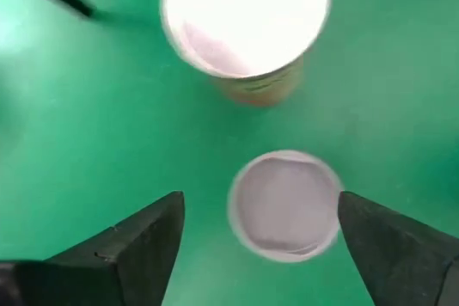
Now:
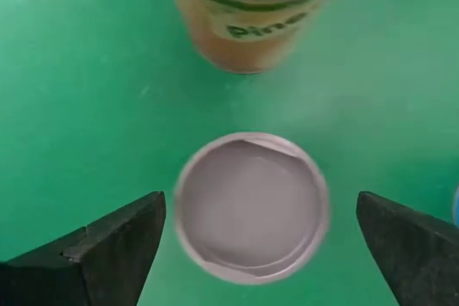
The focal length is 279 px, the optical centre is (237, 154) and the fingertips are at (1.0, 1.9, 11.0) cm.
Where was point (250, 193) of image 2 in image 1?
[283, 194]
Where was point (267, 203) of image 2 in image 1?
[297, 199]
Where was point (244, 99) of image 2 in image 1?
[268, 126]
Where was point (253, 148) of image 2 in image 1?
[280, 162]
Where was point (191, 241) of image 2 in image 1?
[251, 237]
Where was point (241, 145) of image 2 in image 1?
[271, 161]
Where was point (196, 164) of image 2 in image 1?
[242, 180]
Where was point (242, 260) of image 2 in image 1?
[288, 246]
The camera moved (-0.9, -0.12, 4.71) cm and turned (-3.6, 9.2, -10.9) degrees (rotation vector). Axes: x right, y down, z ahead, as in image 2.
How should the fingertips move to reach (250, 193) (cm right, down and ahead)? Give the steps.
In image 1: (283, 194)
Lens distortion: small
With the camera's turn undone = (283, 194) rotated by (3.6, -9.2, 10.9) degrees = (231, 180)
Disparity in x = 231 - 250 = -19 px
Pixels from centre = 231 - 237 = -6 px
Depth = (focal length * move right - pixels from centre * move ahead) / disparity = (279 * (-0.9) - (-6) * 4.71) / (-19) = (-251.1 - (-28.26)) / (-19) = -222.84 / (-19) = 11.7 cm
Right of the camera = (x - centre x) * depth / focal length = (250 - 237) * 11.7 / 279 = 0.5 cm
Down from the camera = (y - centre y) * depth / focal length = (193 - 154) * 11.7 / 279 = 1.6 cm
Offset = (right, down, depth) - fingertips = (0.5, 1.6, 11.7) - (1.0, 1.9, 11.0) = (-0.5, -0.3, 0.7) cm
If I closed now, would that point be between the fingertips? maybe
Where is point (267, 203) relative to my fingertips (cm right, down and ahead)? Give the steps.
In image 1: (297, 199)
Lens distortion: small
With the camera's turn undone = (297, 199) rotated by (3.6, -9.2, 10.9) degrees = (244, 187)
Disparity in x = 244 - 267 = -23 px
Pixels from centre = 244 - 237 = 7 px
Depth = (focal length * move right - pixels from centre * move ahead) / disparity = (279 * (-0.9) - 7 * 4.71) / (-23) = (-251.1 - 32.97) / (-23) = -284.07 / (-23) = 12.4 cm
Right of the camera = (x - centre x) * depth / focal length = (267 - 237) * 12.4 / 279 = 1.3 cm
Down from the camera = (y - centre y) * depth / focal length = (203 - 154) * 12.4 / 279 = 2.2 cm
Offset = (right, down, depth) - fingertips = (1.3, 2.2, 12.4) - (1.0, 1.9, 11.0) = (0.3, 0.3, 1.4) cm
If I closed now, would that point be between the fingertips? maybe
